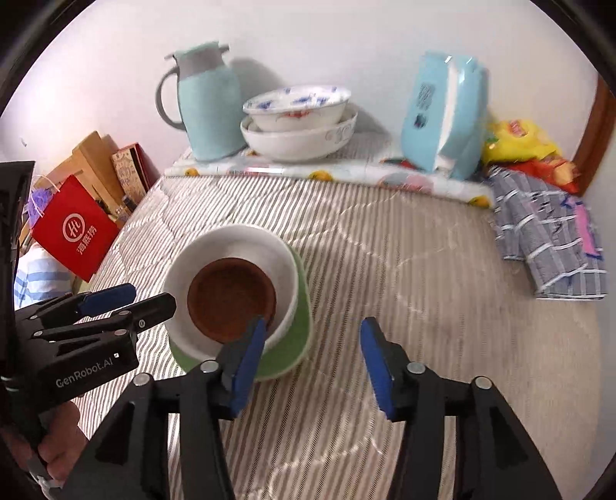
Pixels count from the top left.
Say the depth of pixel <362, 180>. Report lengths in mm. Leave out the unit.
323
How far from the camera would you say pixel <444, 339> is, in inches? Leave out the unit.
8.2
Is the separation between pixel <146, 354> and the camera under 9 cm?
No
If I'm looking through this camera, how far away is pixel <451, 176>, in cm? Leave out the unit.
30.2
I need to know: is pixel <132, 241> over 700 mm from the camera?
No
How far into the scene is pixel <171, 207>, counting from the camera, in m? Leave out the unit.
0.359
